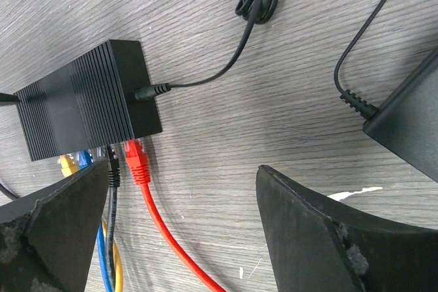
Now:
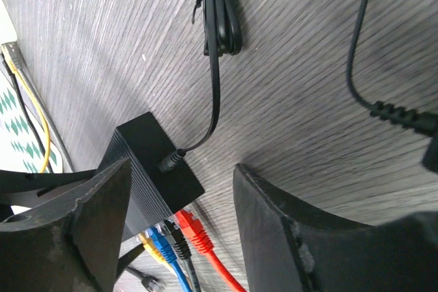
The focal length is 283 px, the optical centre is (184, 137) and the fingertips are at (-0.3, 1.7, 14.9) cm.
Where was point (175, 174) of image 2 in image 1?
[148, 104]
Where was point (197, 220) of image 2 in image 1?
[145, 154]
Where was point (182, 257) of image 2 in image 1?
[112, 184]
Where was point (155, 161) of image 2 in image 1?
[132, 87]
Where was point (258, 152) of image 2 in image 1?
[232, 107]
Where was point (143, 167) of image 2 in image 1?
[122, 86]
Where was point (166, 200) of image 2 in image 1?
[132, 125]
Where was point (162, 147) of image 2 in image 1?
[141, 77]
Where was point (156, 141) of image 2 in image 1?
[136, 69]
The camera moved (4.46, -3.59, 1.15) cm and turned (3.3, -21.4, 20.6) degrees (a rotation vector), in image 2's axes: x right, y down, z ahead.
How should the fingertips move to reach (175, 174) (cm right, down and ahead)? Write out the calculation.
Match in image 1: (148, 104)
Lens distortion: small
With the camera's turn undone = (148, 104) rotated by (-3.3, 21.4, -20.6) degrees = (246, 116)
Disparity in x = 246 - 175 = 71 px
Pixels from centre = 246 - 184 = 62 px
Depth = (focal length * move right - pixels from centre * move ahead) / disparity = (283 * 4.46 - 62 * 1.15) / 71 = (1262.18 - 71.3) / 71 = 1190.88 / 71 = 16.8 cm
Right of the camera = (x - centre x) * depth / focal length = (175 - 184) * 16.8 / 283 = -0.5 cm
Down from the camera = (y - centre y) * depth / focal length = (174 - 137) * 16.8 / 283 = 2.2 cm
From the fingertips = (right, down, depth) - fingertips = (-0.5, 2.2, 16.8) - (-0.3, 1.7, 14.9) = (-0.2, 0.5, 1.9) cm
Is that point where the fingertips would close? maybe
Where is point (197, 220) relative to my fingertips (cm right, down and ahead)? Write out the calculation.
Match in image 1: (145, 154)
Lens distortion: small
With the camera's turn undone = (145, 154) rotated by (-3.3, 21.4, -20.6) degrees = (262, 165)
Disparity in x = 262 - 197 = 65 px
Pixels from centre = 262 - 184 = 78 px
Depth = (focal length * move right - pixels from centre * move ahead) / disparity = (283 * 4.46 - 78 * 1.15) / 65 = (1262.18 - 89.7) / 65 = 1172.48 / 65 = 18.0 cm
Right of the camera = (x - centre x) * depth / focal length = (197 - 184) * 18.0 / 283 = 0.8 cm
Down from the camera = (y - centre y) * depth / focal length = (220 - 137) * 18.0 / 283 = 5.3 cm
From the fingertips = (right, down, depth) - fingertips = (0.8, 5.3, 18.0) - (-0.3, 1.7, 14.9) = (1.1, 3.6, 3.1) cm
Is that point where the fingertips would close? no
